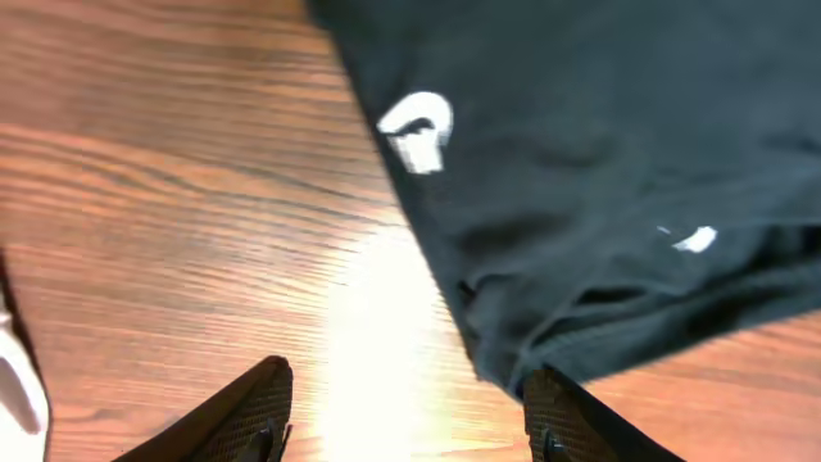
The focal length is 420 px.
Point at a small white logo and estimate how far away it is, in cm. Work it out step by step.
Position in the image: (423, 108)
Edge pixels: (402, 101), (442, 156)
Size in the image = √((442 − 402)² + (156 − 101)²) = 68 px
True size ≈ 2.7 cm
Distance from the camera = focal length × true size ÷ size in the image = 420 × 2.7 ÷ 68 = 16.7 cm
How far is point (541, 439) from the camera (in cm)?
8.5
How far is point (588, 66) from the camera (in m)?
0.153
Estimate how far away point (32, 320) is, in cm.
19.4
